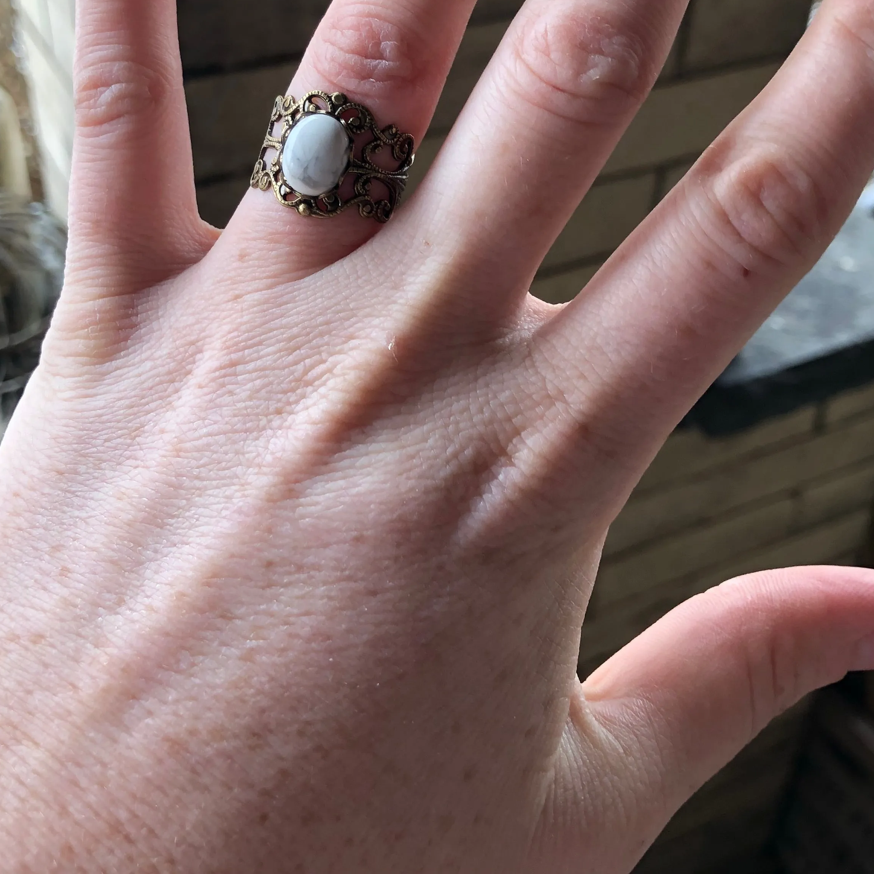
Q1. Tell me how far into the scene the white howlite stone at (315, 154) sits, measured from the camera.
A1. 198 millimeters

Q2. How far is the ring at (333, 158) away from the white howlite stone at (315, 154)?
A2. 2 millimeters

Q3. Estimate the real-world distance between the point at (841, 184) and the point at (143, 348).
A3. 91 millimeters

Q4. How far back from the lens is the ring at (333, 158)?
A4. 199 millimeters

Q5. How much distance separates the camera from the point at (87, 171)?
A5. 215 millimeters

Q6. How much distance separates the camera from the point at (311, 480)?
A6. 197 millimeters

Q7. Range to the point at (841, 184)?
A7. 191 millimeters

